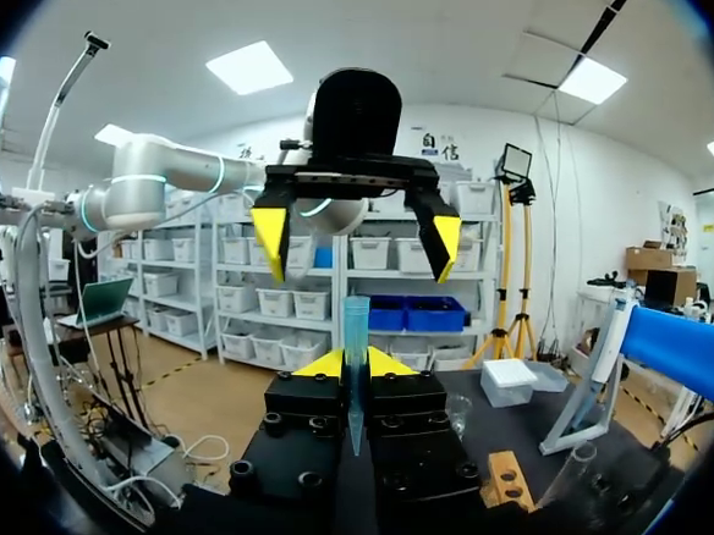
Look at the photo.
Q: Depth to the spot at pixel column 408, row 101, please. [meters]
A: 2.19
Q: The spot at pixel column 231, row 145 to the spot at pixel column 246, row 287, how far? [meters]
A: 1.79
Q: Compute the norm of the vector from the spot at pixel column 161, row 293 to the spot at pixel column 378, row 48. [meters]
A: 3.31
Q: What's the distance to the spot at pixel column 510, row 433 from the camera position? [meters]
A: 0.35
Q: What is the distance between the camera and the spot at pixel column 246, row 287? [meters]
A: 2.11
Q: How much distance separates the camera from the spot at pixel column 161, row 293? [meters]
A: 2.39
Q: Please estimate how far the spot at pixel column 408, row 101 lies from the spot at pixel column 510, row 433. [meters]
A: 2.73
